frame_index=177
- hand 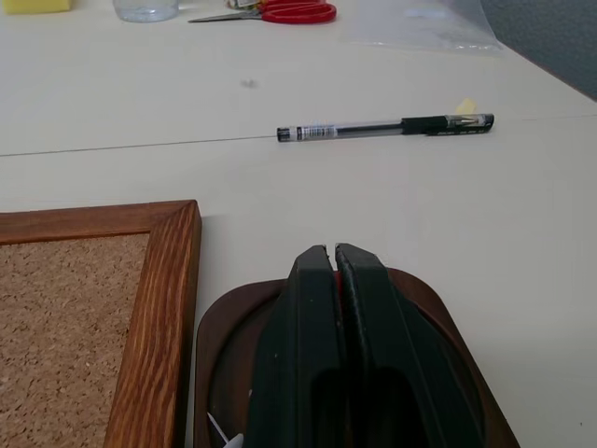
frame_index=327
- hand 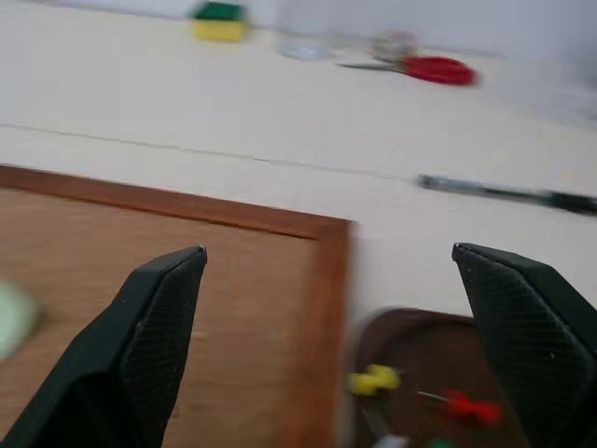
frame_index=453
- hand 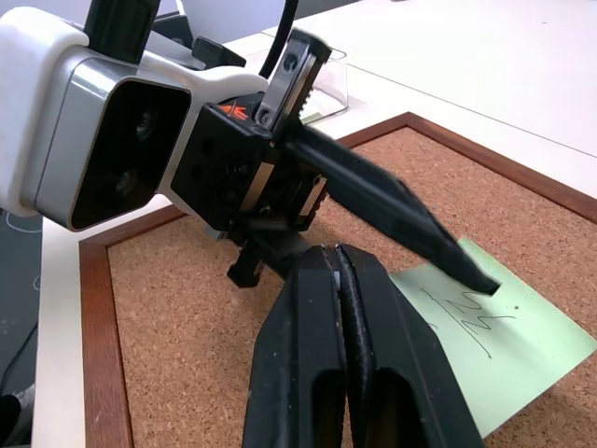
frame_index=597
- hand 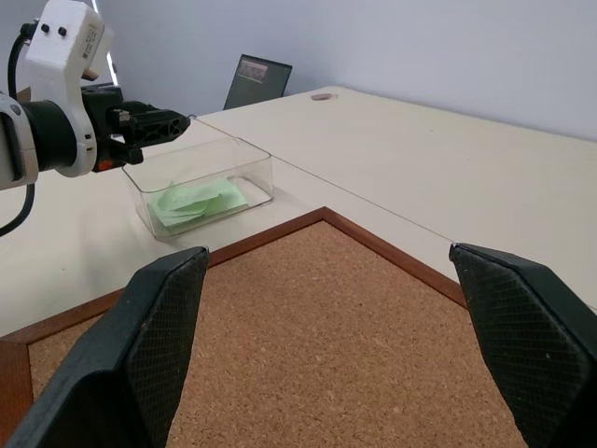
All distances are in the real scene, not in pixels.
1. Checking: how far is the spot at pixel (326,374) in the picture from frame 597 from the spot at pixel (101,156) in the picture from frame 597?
A straight line from the spot at pixel (326,374) in the picture from frame 597 to the spot at pixel (101,156) in the picture from frame 597 would be 23.7 cm long.
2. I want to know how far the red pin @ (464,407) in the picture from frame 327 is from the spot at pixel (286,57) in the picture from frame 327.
The Euclidean distance from the red pin @ (464,407) in the picture from frame 327 to the spot at pixel (286,57) in the picture from frame 327 measures 43.0 cm.
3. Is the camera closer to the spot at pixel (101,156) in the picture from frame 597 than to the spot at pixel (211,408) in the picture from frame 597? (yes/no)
No
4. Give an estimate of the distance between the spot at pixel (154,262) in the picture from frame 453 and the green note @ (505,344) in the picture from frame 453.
A straight line from the spot at pixel (154,262) in the picture from frame 453 to the green note @ (505,344) in the picture from frame 453 would be 18.9 cm long.
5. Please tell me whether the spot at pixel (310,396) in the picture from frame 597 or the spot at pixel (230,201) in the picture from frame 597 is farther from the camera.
Looking at the spot at pixel (310,396) in the picture from frame 597 and the spot at pixel (230,201) in the picture from frame 597, the one further back is the spot at pixel (230,201) in the picture from frame 597.
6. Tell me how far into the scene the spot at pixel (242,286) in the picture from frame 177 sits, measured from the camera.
The range from the camera to the spot at pixel (242,286) in the picture from frame 177 is 13.7 cm.
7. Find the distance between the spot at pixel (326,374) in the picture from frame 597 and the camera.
The camera sees the spot at pixel (326,374) in the picture from frame 597 at a depth of 21.3 cm.
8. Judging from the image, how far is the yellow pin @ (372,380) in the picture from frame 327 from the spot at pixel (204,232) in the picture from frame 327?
The actual distance between the yellow pin @ (372,380) in the picture from frame 327 and the spot at pixel (204,232) in the picture from frame 327 is close to 10.0 cm.
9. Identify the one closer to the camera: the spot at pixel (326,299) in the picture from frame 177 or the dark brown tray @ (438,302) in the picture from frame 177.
When the spot at pixel (326,299) in the picture from frame 177 and the dark brown tray @ (438,302) in the picture from frame 177 are compared by distance to the camera, the closer is the spot at pixel (326,299) in the picture from frame 177.
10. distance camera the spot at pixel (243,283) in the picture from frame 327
The distance between the camera and the spot at pixel (243,283) in the picture from frame 327 comes out to 15.6 cm.
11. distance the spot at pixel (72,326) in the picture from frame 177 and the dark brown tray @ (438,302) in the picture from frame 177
A string stretched from the spot at pixel (72,326) in the picture from frame 177 to the dark brown tray @ (438,302) in the picture from frame 177 would measure 12.8 cm.
